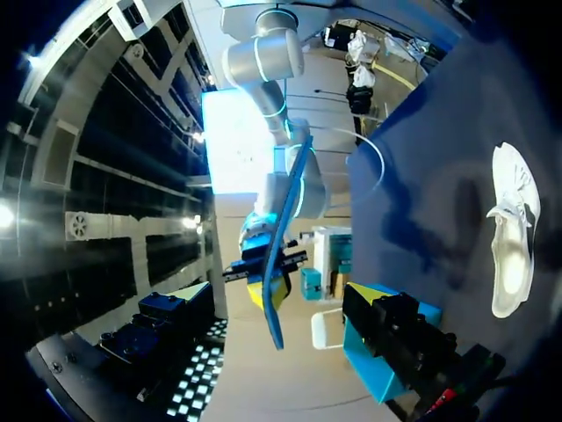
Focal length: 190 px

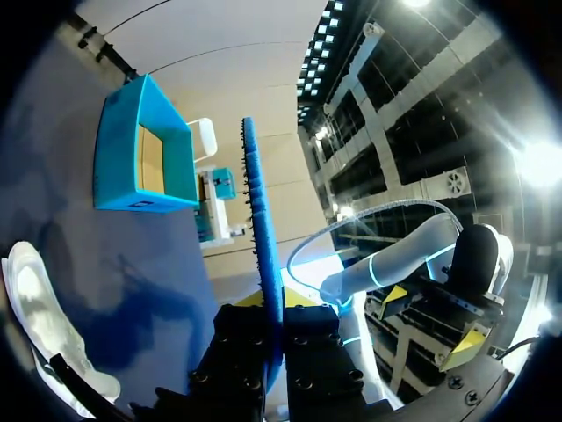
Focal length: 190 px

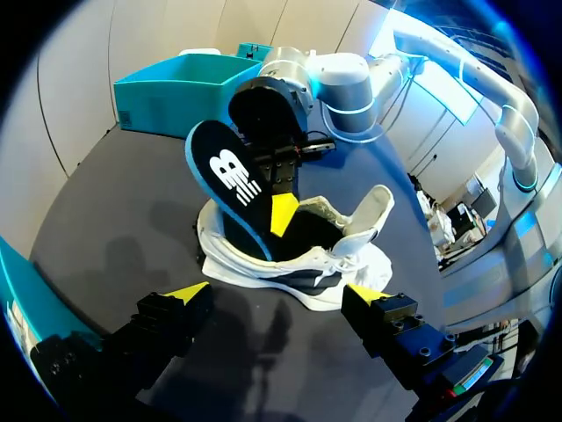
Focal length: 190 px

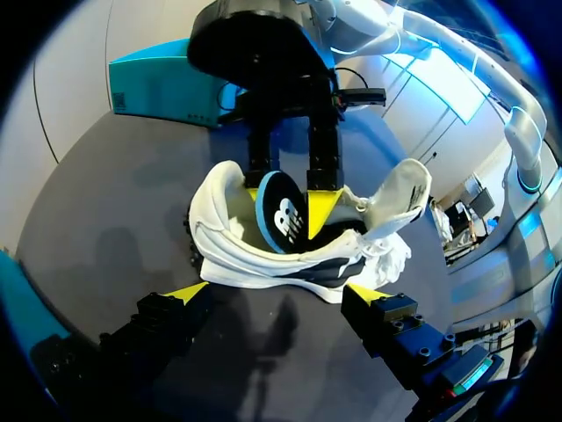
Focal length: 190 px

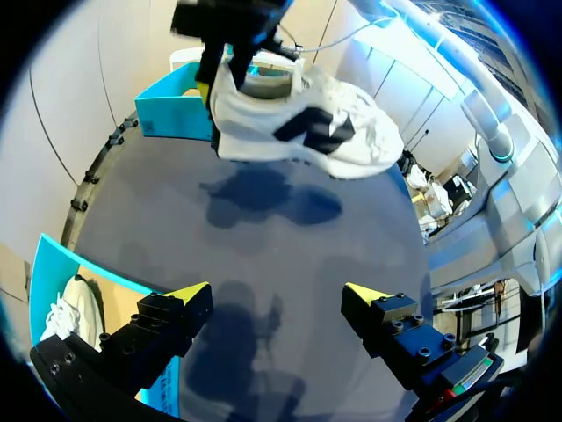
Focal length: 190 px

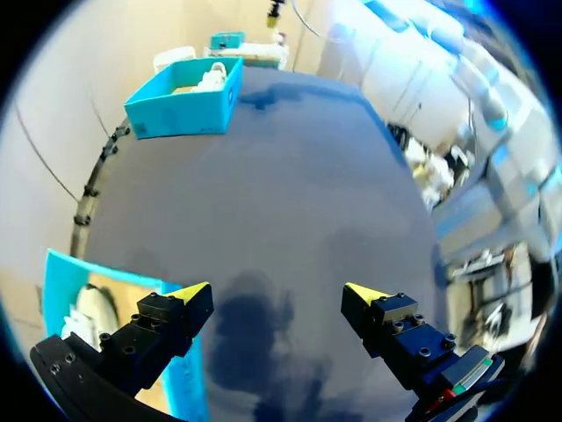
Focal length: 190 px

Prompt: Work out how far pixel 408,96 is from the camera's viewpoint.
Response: 1.6 m

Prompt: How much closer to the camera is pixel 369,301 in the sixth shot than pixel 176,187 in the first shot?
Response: 5.1 m

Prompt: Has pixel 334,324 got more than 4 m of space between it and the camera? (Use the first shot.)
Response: no

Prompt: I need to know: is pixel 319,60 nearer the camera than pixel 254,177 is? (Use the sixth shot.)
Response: no

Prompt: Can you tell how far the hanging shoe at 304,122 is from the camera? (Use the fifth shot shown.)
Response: 0.2 m

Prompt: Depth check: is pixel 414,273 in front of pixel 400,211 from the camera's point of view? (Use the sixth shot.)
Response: yes

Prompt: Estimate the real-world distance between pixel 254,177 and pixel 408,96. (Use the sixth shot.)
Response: 2.5 m

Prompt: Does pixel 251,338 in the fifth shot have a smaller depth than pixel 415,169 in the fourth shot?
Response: no

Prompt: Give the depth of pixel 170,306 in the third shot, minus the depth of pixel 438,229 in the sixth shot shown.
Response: -0.6 m

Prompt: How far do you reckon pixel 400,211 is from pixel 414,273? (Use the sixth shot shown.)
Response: 0.2 m

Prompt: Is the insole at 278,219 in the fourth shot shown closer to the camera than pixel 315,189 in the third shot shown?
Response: yes

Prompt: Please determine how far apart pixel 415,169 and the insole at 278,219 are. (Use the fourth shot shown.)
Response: 0.1 m

